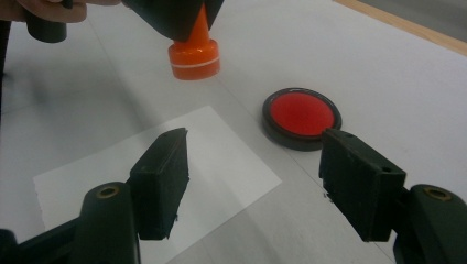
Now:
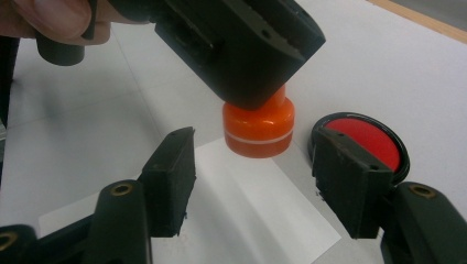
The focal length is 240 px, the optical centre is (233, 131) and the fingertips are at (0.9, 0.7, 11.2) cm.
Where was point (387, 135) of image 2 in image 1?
[329, 107]
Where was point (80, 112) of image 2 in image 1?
[66, 98]
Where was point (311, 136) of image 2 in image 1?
[262, 110]
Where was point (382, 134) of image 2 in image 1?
[325, 107]
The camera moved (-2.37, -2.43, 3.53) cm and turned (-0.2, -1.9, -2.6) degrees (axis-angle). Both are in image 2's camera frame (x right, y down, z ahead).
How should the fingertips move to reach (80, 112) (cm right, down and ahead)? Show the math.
In image 1: (66, 98)
Lens distortion: small
Without the rotation = (66, 98) rotated by (0.2, 1.9, 2.6) degrees = (79, 91)
Shift in y = 91 − 112 = -21 px
Pixels from centre = 91 − 131 = -40 px
Depth = (focal length × move down − pixels from centre × move ahead) ÷ shift = (240 × (-2.43) − (-40) × 3.53) ÷ (-21) = (-583.2 − (-141.2)) ÷ (-21) = -442 ÷ (-21) = 21.0 cm
Right of the camera = (x − centre x) × depth ÷ focal length = (80 − 233) × 21.0 ÷ 240 = -13.4 cm
Down from the camera = (y − centre y) × depth ÷ focal length = (112 − 131) × 21.0 ÷ 240 = -1.7 cm
Offset = (right, down, depth) − fingertips = (-13.4, -1.7, 21.0) − (0.9, 0.7, 11.2) = (-14.3, -2.4, 9.8) cm
Would the fingertips close on that exact spot? no
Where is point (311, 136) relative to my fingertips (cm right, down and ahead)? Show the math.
In image 1: (262, 110)
Lens distortion: small
Without the rotation = (262, 110) rotated by (0.2, 1.9, 2.6) degrees = (271, 111)
Shift in x = 271 − 311 = -40 px
Pixels from centre = 271 − 233 = 38 px
Depth = (focal length × move right − pixels from centre × move ahead) ÷ shift = (240 × (-2.37) − 38 × 3.53) ÷ (-40) = (-568.8 − 134.14) ÷ (-40) = -702.94 ÷ (-40) = 17.6 cm
Right of the camera = (x − centre x) × depth ÷ focal length = (311 − 233) × 17.6 ÷ 240 = 5.7 cm
Down from the camera = (y − centre y) × depth ÷ focal length = (136 − 131) × 17.6 ÷ 240 = 0.4 cm
Offset = (right, down, depth) − fingertips = (5.7, 0.4, 17.6) − (0.9, 0.7, 11.2) = (4.8, -0.3, 6.4) cm
Would the fingertips close on that exact spot? no
